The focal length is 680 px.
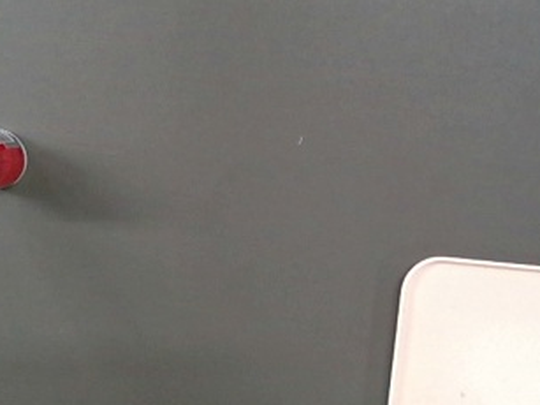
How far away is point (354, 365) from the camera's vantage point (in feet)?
2.000

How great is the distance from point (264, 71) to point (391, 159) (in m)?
0.133

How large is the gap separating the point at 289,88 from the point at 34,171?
0.237m

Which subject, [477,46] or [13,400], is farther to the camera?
[13,400]

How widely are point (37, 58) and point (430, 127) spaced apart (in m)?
0.344

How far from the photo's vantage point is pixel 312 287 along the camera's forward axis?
60.4 centimetres

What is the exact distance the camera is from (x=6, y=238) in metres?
0.616

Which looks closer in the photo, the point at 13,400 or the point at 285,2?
the point at 285,2

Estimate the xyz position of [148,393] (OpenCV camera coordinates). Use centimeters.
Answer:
(-11.2, 17.6, 62.4)

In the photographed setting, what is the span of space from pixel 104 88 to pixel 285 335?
10.62 inches

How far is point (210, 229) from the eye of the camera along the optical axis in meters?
0.604

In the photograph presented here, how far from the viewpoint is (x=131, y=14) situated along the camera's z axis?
0.587 metres

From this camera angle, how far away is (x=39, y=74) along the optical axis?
0.598 m

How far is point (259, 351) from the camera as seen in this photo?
0.613 metres

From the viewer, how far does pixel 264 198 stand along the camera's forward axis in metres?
0.598

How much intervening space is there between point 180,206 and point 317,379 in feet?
0.654

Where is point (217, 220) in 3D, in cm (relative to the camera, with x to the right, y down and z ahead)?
(-4.6, 1.7, 60.3)

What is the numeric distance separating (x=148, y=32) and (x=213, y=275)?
0.218m

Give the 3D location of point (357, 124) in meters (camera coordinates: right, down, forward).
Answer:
(0.076, -0.067, 0.586)

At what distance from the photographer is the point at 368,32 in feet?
1.892
